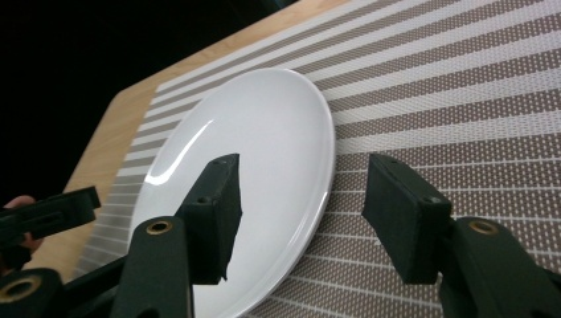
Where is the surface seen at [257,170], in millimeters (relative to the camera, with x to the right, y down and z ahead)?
(-16, 8, 214)

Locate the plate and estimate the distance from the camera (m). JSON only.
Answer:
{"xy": [265, 125], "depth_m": 0.229}

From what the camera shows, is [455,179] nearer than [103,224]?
Yes

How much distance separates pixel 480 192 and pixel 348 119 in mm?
87

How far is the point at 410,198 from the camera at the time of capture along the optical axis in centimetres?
7.3

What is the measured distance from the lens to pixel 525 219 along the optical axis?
114mm

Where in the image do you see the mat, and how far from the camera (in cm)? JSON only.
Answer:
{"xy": [463, 100], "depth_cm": 15.0}

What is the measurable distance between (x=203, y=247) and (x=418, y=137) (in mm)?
130

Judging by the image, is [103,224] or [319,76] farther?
[103,224]

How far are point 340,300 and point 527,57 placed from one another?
0.151 meters

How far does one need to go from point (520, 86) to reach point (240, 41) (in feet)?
0.909

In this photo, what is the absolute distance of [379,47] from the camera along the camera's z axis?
0.202 m

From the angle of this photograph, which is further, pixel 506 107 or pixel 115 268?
pixel 506 107

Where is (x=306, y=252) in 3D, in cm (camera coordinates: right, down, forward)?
(1.5, 5.3, 16.4)

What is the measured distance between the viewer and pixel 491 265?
2.18 inches

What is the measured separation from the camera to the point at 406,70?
0.589 ft

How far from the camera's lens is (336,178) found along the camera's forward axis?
0.573ft

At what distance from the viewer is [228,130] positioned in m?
0.257

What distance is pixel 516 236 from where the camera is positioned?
114mm
